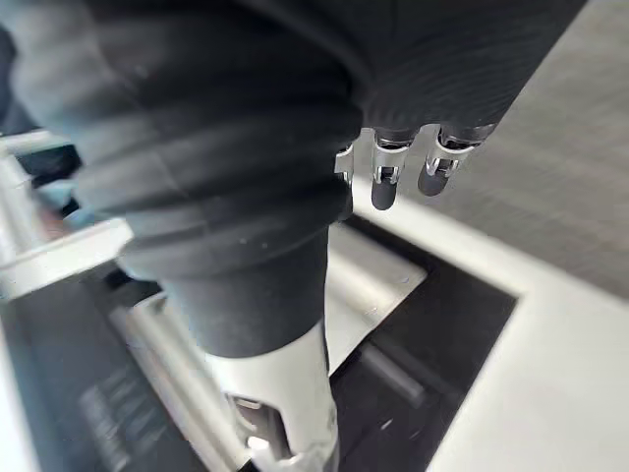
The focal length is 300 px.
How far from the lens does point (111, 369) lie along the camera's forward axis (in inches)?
13.18

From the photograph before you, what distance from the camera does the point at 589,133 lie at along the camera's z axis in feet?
1.155

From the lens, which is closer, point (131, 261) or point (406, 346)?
point (131, 261)

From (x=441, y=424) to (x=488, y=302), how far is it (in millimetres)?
180

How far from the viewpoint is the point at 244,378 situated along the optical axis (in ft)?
0.210

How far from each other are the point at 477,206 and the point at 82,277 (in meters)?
0.618

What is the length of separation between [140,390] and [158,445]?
0.063m

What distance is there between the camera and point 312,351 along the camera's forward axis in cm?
7.0

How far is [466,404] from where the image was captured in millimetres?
318

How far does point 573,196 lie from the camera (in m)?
0.396

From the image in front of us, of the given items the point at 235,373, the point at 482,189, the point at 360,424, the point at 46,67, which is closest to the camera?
the point at 46,67

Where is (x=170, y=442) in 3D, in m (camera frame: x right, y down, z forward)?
(-0.135, 0.191, 0.291)

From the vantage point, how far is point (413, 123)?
9.2 cm

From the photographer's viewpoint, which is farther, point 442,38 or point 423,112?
point 423,112

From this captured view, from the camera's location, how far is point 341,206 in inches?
2.50

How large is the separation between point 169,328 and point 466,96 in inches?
15.46

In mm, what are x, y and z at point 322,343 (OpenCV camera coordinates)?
(4, 25, 76)

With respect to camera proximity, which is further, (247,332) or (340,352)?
(340,352)

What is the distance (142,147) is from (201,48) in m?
0.017

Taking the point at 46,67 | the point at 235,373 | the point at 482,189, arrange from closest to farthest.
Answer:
the point at 46,67 → the point at 235,373 → the point at 482,189

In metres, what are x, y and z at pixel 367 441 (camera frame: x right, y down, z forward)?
(0.059, 0.192, 0.296)

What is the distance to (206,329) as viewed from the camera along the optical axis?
61 millimetres
